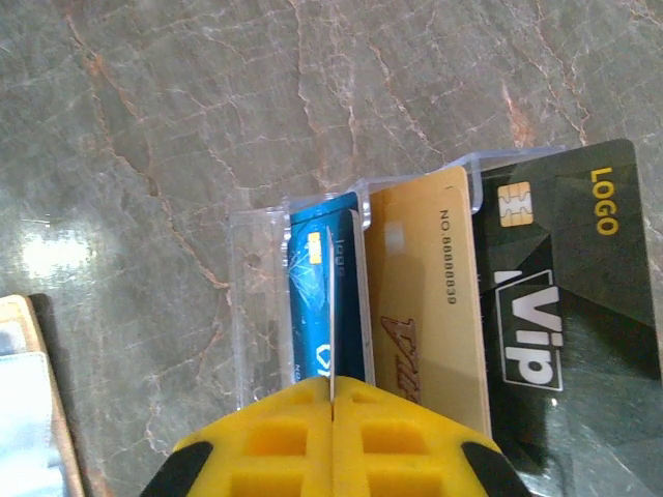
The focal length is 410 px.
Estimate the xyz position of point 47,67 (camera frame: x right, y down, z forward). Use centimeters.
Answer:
(-13.7, -8.4, 19.0)

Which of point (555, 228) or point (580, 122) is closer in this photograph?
point (555, 228)

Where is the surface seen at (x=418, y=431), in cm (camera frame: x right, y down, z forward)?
(1.4, 3.2, 7.0)

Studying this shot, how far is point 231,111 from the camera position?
0.636 feet

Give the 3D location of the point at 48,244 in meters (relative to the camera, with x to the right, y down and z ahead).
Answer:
(-0.133, 0.000, 0.185)

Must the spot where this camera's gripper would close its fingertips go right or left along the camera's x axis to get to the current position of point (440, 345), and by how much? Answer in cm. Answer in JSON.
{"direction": "right", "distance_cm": 2.8}

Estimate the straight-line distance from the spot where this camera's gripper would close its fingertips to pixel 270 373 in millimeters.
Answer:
101

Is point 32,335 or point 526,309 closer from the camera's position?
point 526,309

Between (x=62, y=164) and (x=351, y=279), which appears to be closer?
(x=351, y=279)

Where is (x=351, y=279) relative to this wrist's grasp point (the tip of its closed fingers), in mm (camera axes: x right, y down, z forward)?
(4, -25, 29)

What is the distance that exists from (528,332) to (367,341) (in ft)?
0.144

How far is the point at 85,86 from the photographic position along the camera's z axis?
0.625 ft

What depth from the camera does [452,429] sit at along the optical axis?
6.7cm

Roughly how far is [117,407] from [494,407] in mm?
163

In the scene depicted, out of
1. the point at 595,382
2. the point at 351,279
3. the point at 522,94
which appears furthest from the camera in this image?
the point at 522,94

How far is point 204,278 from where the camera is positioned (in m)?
0.188

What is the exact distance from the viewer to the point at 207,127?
19.3 centimetres

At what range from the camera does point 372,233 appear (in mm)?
130

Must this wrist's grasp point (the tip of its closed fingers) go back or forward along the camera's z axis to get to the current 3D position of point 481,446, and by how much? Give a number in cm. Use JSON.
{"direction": "back", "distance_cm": 3.1}

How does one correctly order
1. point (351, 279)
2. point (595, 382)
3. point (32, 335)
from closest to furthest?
point (595, 382), point (351, 279), point (32, 335)

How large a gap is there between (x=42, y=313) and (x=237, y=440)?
167 mm

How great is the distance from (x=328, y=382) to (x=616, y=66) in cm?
22.4

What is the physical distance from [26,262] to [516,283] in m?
0.205

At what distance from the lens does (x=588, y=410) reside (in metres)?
0.093

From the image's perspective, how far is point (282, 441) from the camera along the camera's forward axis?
0.072m

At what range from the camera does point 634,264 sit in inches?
3.43

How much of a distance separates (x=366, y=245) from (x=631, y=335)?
0.242 ft
